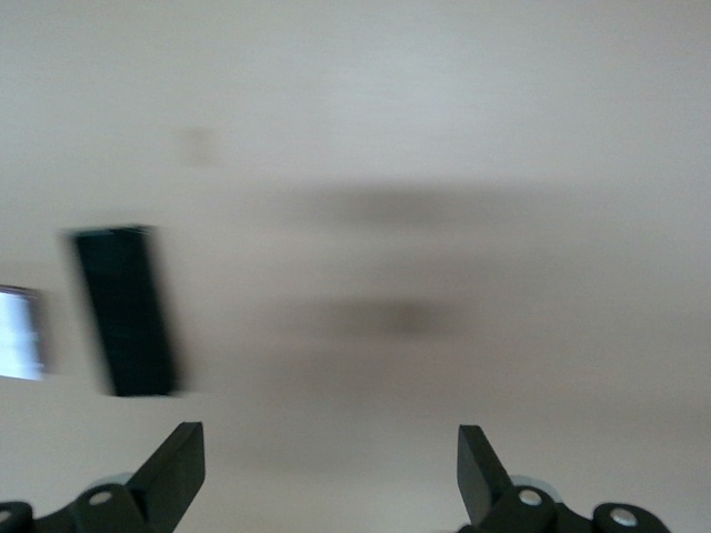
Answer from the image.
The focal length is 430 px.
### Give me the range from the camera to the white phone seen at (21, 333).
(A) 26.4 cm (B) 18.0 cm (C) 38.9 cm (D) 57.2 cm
C

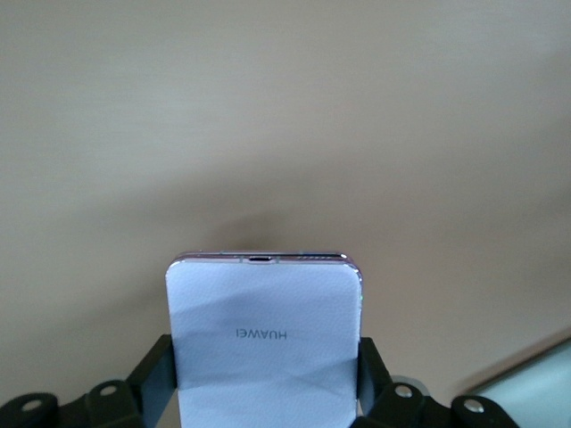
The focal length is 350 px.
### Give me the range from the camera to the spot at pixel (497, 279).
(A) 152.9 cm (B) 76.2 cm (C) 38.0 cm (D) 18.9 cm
C

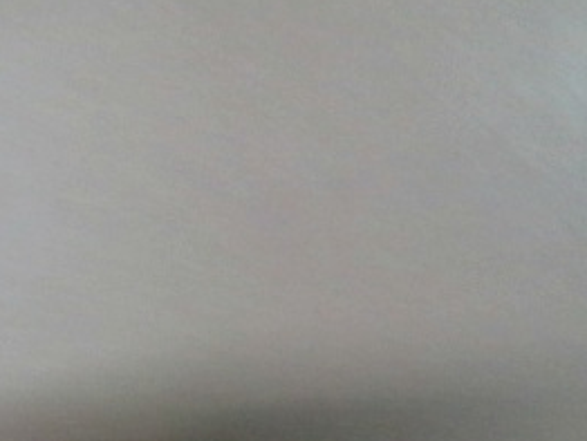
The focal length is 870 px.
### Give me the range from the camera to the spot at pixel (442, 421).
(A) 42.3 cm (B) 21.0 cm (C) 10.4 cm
B

